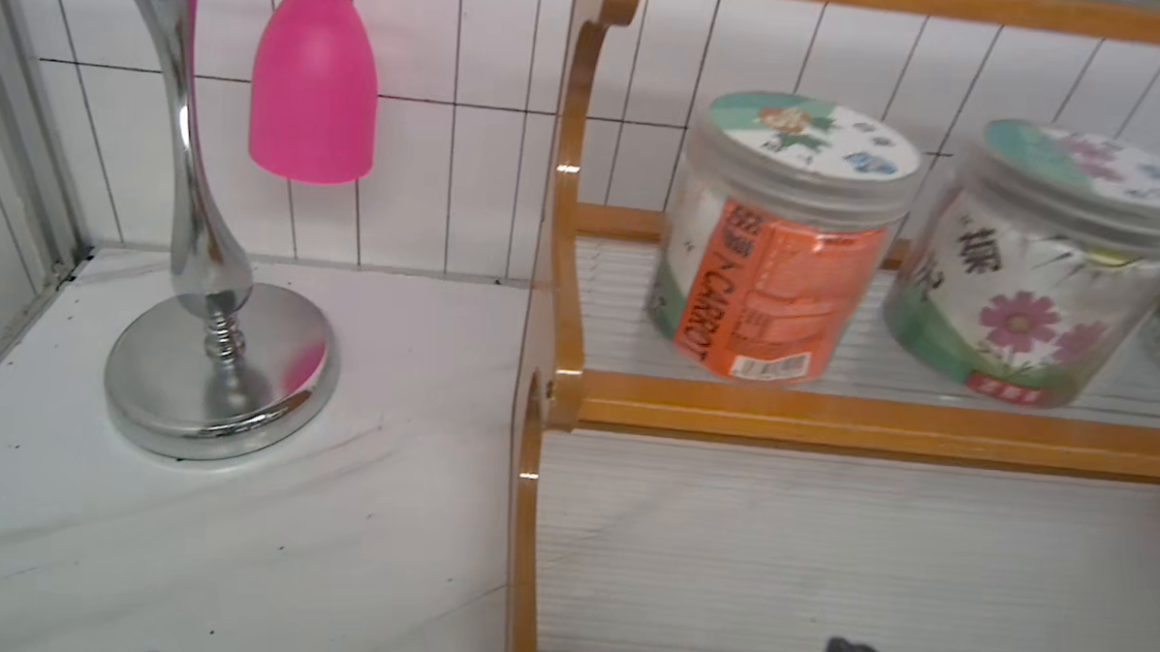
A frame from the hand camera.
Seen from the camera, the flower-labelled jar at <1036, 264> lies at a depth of 0.23 meters.
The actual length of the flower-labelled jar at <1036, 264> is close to 0.11 meters.
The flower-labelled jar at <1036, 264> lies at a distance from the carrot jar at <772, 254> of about 0.10 meters.
